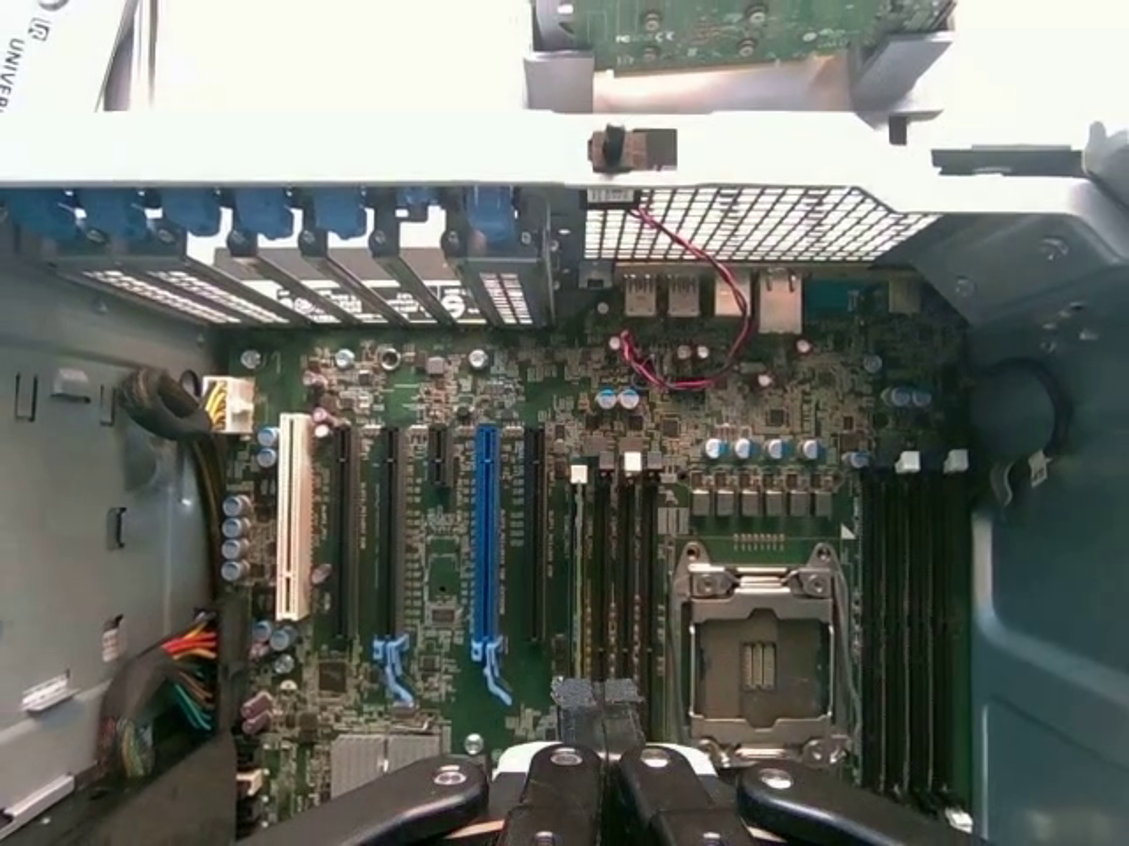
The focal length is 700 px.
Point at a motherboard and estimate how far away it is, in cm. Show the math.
Position in the image: (480, 519)
Edge pixels: (231, 559), (914, 523)
Size in pixels = sqrt((914 - 231)^2 + (559 - 523)^2) = 684 px
Physical size: about 29.4 cm
Depth = focal length * physical size / size in pixels = 700 * 29.4 / 684 = 30.1 cm
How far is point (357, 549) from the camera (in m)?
0.30
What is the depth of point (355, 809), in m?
0.08
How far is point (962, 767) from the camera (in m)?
0.29
